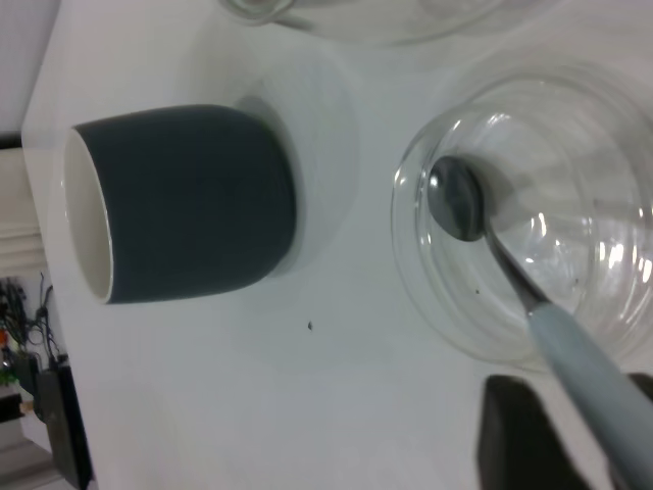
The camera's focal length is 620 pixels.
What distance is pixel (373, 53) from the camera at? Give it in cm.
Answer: 23 cm
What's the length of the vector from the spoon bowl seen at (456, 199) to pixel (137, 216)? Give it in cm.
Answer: 13 cm
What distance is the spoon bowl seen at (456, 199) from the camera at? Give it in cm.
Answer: 20 cm
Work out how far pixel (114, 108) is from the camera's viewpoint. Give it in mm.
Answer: 497 mm
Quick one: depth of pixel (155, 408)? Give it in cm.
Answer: 55 cm
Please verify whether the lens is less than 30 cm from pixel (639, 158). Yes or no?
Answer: Yes
